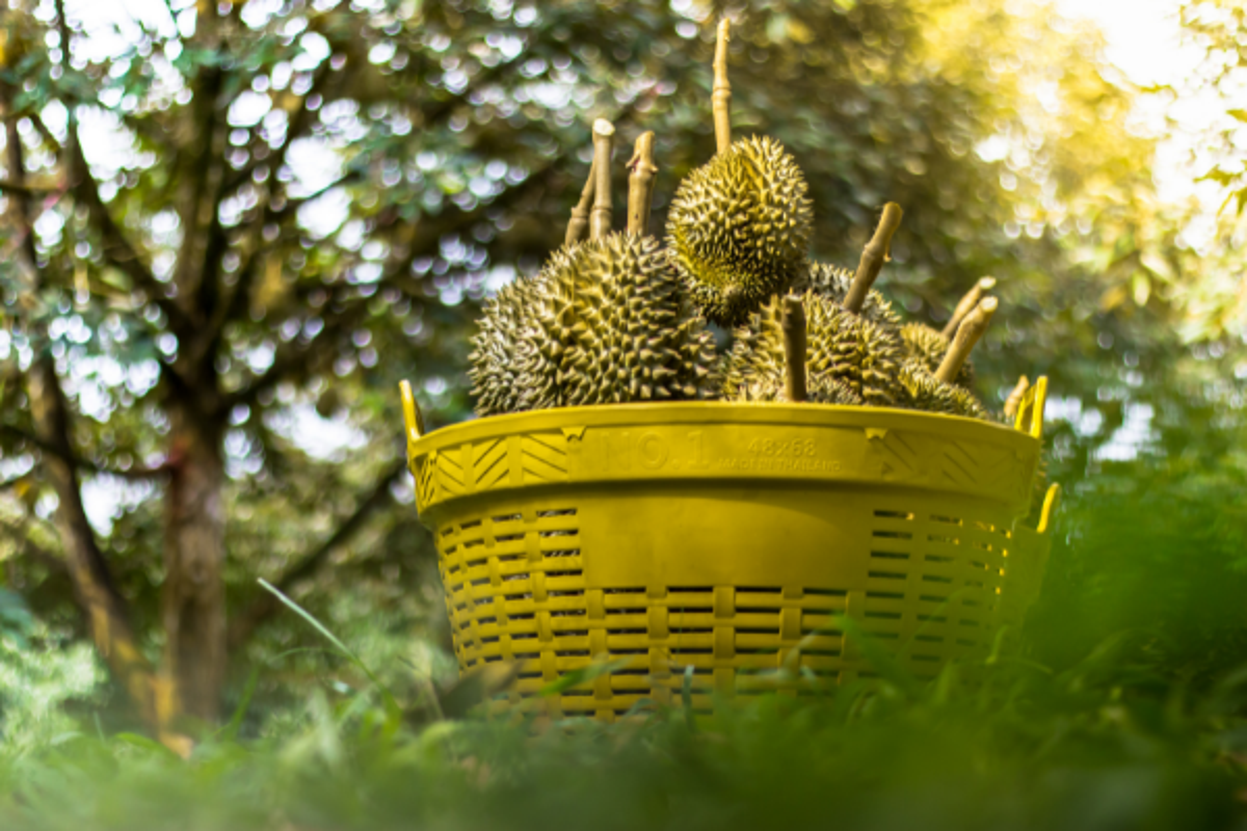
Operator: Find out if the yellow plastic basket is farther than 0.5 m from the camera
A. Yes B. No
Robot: A.
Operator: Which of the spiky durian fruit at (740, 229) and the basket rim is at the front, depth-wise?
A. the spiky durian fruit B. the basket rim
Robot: B.
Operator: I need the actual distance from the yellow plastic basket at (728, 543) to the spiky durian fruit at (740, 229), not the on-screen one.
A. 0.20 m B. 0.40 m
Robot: B.
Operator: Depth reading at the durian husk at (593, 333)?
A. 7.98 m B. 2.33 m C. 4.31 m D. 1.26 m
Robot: D.
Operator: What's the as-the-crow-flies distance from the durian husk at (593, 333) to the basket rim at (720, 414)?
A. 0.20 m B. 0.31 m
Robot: A.
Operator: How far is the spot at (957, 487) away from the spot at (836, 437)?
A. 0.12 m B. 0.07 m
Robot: A.
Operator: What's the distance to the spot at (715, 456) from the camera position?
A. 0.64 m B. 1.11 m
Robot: B.
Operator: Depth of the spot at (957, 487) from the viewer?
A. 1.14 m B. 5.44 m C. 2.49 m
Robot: A.
